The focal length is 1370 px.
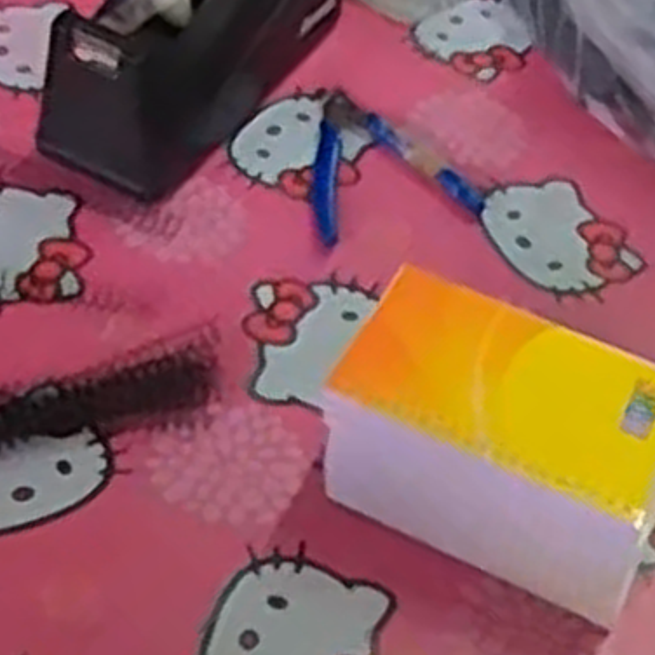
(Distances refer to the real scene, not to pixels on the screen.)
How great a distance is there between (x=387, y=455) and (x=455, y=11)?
39.6 cm

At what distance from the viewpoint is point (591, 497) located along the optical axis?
0.529 metres

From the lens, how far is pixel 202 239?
0.704 m

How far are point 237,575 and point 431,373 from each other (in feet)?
0.377

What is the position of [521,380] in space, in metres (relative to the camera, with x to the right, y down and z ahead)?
(0.079, 0.021, 0.557)

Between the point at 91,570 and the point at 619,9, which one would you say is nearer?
the point at 91,570

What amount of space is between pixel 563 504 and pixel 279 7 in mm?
340

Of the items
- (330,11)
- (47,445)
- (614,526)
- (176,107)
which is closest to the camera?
(614,526)

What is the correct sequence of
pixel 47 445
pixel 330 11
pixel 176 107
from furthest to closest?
pixel 330 11
pixel 176 107
pixel 47 445

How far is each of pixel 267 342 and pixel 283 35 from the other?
0.203 metres

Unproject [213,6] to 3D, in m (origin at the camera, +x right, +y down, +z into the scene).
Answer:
(-0.060, -0.170, 0.716)

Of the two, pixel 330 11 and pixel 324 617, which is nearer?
pixel 324 617

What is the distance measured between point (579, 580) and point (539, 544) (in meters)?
0.024

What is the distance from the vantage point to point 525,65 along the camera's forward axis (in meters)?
0.822

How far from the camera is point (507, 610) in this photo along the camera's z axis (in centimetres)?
57.3

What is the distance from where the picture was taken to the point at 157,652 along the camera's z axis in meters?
0.550

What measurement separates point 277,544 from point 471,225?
0.219 meters

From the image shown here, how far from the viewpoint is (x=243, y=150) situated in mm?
747

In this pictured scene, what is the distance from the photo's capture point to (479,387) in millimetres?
557

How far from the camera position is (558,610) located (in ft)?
1.883

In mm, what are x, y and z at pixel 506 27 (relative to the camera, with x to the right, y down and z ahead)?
(112, -189, 844)

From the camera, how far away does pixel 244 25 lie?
727 millimetres

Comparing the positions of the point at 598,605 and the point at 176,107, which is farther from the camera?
the point at 176,107
